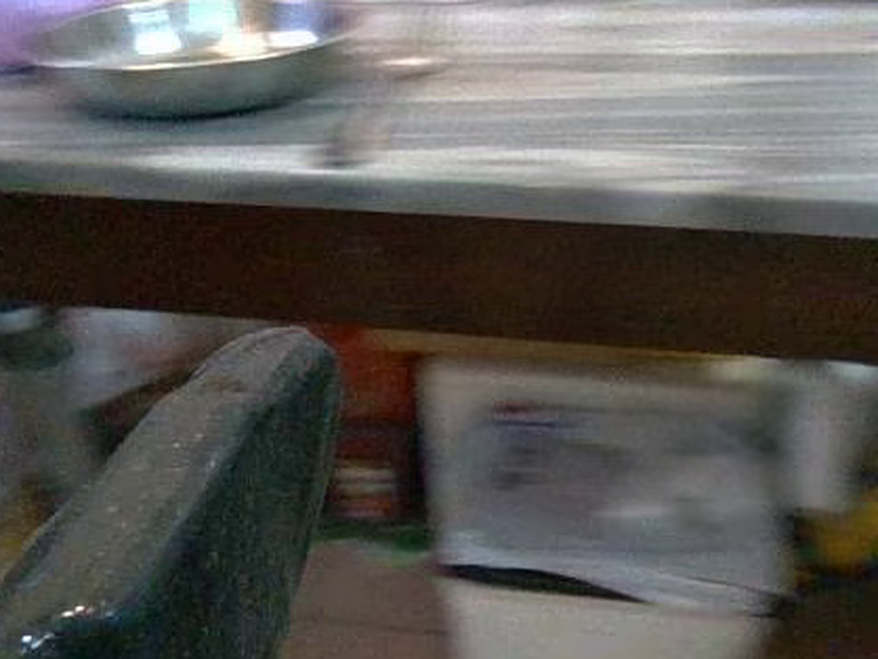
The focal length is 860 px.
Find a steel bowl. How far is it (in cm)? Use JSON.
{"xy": [211, 38], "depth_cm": 46.1}
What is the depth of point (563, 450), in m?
0.887
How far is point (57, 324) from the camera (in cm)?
102.3
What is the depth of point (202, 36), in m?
0.461
